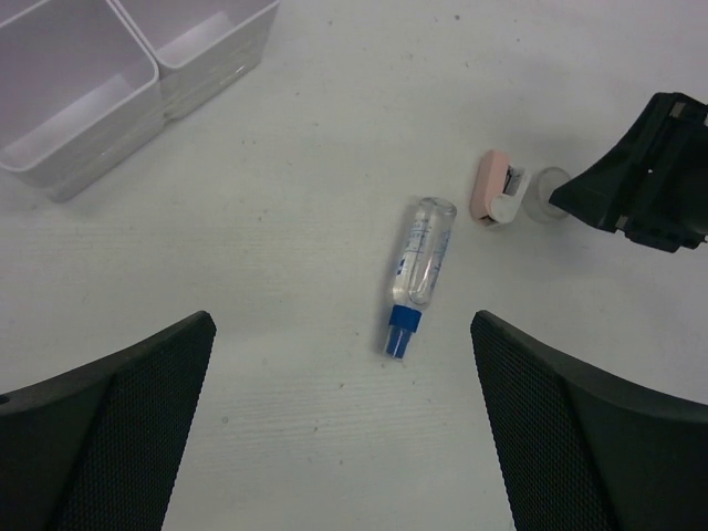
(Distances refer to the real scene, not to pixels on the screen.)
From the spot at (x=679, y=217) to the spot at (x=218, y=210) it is 0.320 m.
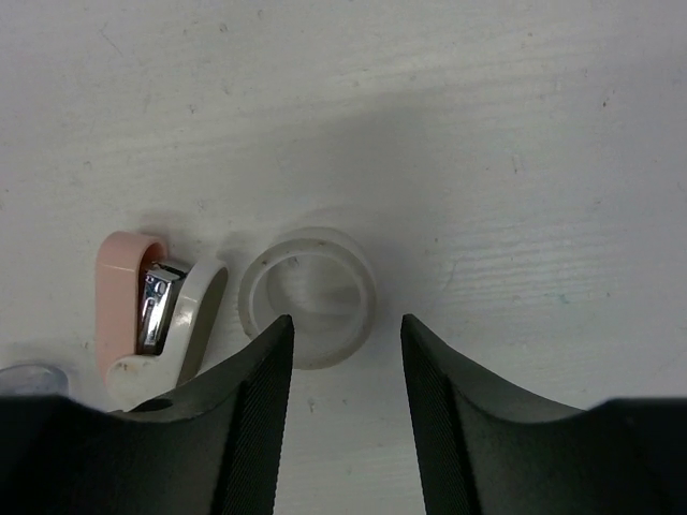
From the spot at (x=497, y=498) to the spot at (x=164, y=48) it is 0.162 m.
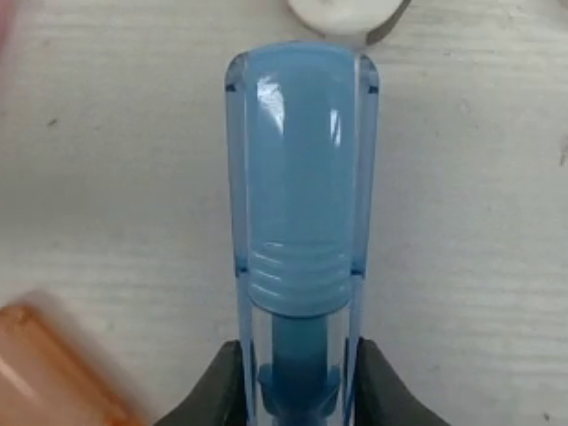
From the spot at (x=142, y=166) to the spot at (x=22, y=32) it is 0.043 m.
